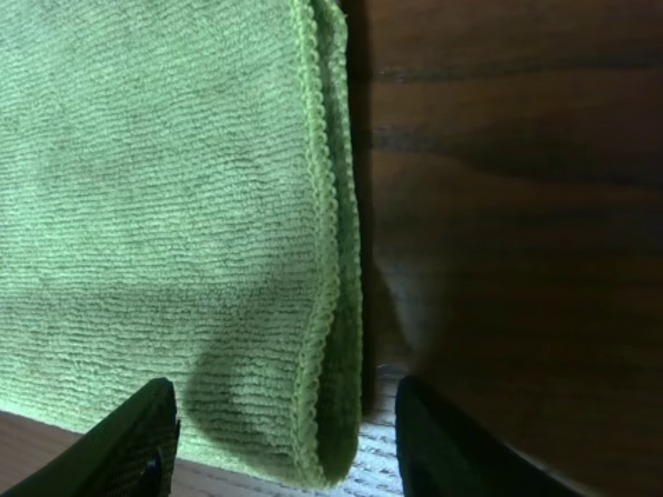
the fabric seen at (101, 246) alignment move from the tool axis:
5.3 centimeters left and 1.7 centimeters up.
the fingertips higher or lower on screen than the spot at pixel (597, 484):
Higher.
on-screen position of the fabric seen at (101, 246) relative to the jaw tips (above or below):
Above.
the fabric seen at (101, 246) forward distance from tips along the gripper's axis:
4.7 centimeters.
